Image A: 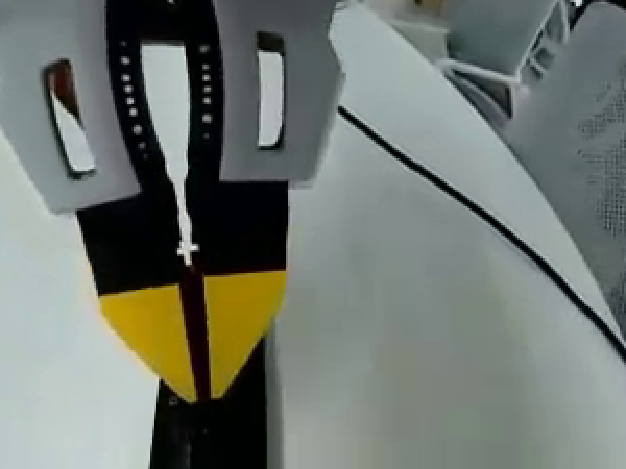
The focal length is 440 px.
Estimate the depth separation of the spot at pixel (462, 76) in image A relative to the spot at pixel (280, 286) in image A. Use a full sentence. The front-to-back separation from the spot at pixel (280, 286) in image A back to the spot at pixel (462, 76) in image A is 129 cm.
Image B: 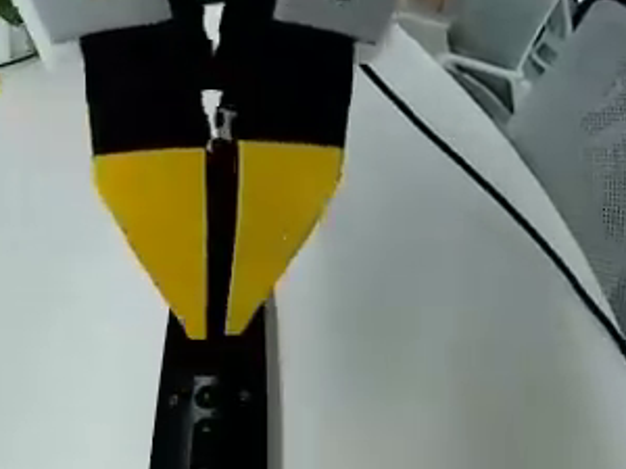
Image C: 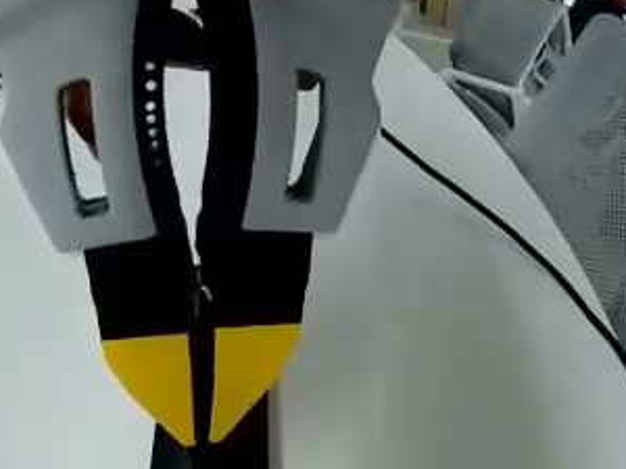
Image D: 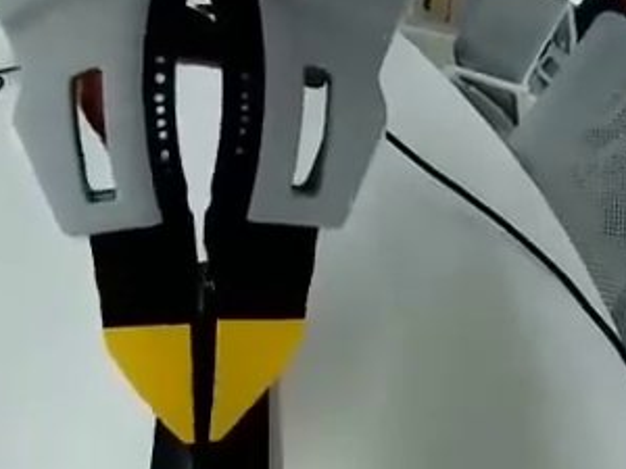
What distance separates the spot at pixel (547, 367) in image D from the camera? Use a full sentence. The camera sees the spot at pixel (547, 367) in image D at a depth of 18 cm.
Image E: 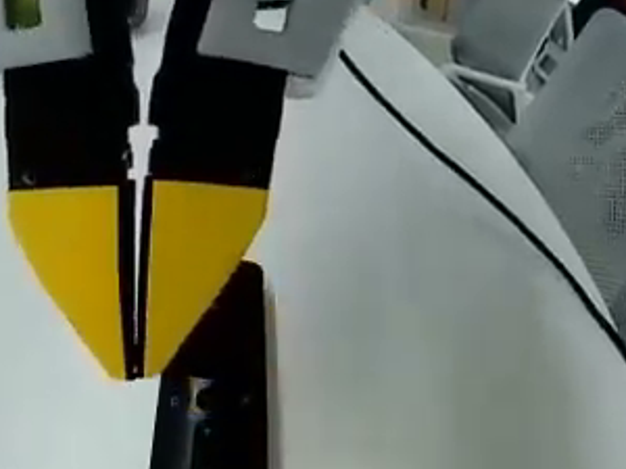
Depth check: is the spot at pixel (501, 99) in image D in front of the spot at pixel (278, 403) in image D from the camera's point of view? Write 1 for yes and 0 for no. 0
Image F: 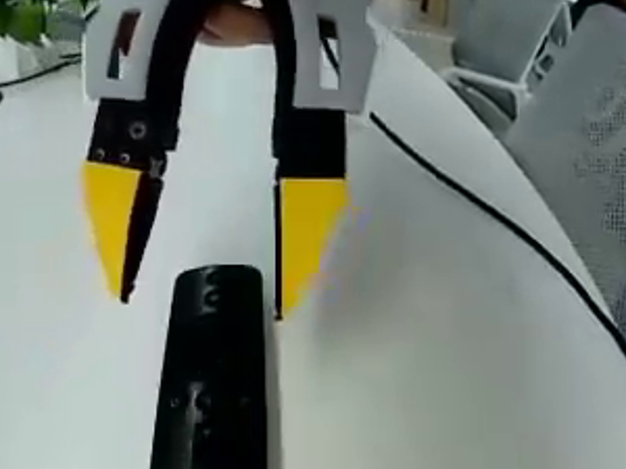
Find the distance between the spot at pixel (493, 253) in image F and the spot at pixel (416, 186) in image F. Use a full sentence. The spot at pixel (493, 253) in image F and the spot at pixel (416, 186) in image F sit about 7 cm from each other.
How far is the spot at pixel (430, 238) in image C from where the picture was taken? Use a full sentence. In camera coordinates, the spot at pixel (430, 238) in image C has a depth of 24 cm.
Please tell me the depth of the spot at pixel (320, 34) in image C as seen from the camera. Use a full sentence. The camera sees the spot at pixel (320, 34) in image C at a depth of 9 cm.
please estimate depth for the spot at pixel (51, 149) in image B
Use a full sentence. As far as I can tell, the spot at pixel (51, 149) in image B is 29 cm from the camera.
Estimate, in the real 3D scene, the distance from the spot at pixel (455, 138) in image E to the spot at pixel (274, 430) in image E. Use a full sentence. From the spot at pixel (455, 138) in image E to the spot at pixel (274, 430) in image E it is 28 cm.
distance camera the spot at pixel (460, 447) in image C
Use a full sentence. Relative to the camera, the spot at pixel (460, 447) in image C sits at a depth of 14 cm.
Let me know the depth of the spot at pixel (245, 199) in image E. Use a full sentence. Seen from the camera, the spot at pixel (245, 199) in image E lies at a depth of 10 cm.
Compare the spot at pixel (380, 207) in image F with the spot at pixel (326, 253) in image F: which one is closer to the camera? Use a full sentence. The nearer to the camera, of the spot at pixel (380, 207) in image F and the spot at pixel (326, 253) in image F, is the spot at pixel (326, 253) in image F.
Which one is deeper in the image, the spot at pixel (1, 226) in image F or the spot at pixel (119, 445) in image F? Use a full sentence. Of the spot at pixel (119, 445) in image F and the spot at pixel (1, 226) in image F, the more distant from the viewpoint is the spot at pixel (1, 226) in image F.
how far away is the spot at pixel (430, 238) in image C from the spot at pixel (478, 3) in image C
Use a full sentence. Between the spot at pixel (478, 3) in image C and the spot at pixel (430, 238) in image C, the distance is 149 cm.
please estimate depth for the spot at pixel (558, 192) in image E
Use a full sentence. From the lens, the spot at pixel (558, 192) in image E is about 42 cm away.
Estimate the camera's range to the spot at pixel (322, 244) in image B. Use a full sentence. The z-distance from the camera to the spot at pixel (322, 244) in image B is 21 cm.
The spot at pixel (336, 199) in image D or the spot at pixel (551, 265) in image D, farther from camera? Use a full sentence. Between the spot at pixel (336, 199) in image D and the spot at pixel (551, 265) in image D, the one lying at greater depth is the spot at pixel (551, 265) in image D.
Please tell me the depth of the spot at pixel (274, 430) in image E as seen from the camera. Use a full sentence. The camera sees the spot at pixel (274, 430) in image E at a depth of 14 cm.
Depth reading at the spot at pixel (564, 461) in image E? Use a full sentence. Relative to the camera, the spot at pixel (564, 461) in image E sits at a depth of 14 cm.
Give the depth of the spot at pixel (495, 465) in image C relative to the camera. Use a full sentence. The image puts the spot at pixel (495, 465) in image C at a depth of 14 cm.
